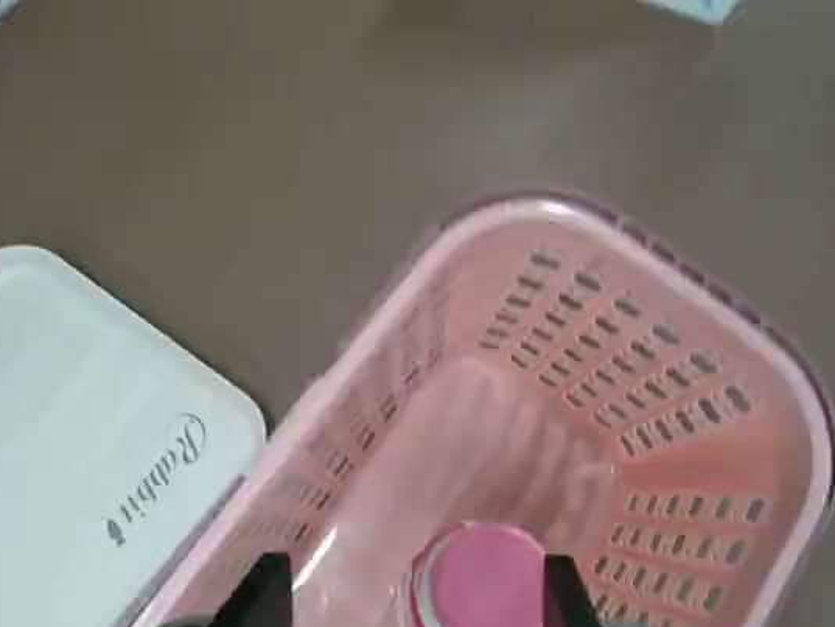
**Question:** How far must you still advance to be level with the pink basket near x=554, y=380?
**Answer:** about 23.1cm

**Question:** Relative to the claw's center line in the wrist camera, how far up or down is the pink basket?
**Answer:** 2.3cm up

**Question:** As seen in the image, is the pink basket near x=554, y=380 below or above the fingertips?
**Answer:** above

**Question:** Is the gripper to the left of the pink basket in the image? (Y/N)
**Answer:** Y

